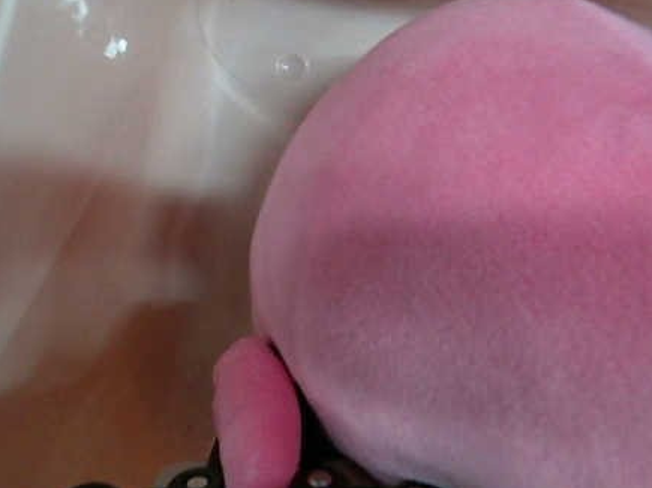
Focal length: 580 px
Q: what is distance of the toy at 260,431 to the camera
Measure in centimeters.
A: Approximately 11.8 centimeters.
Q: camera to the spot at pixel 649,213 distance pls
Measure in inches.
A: That's 4.1 inches.
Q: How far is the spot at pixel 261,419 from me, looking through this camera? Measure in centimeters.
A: Its depth is about 12.1 centimeters.
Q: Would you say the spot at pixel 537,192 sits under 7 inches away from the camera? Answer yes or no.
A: yes
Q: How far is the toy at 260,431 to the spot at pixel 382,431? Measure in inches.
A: That's roughly 1.1 inches.
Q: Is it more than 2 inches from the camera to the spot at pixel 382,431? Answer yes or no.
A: yes
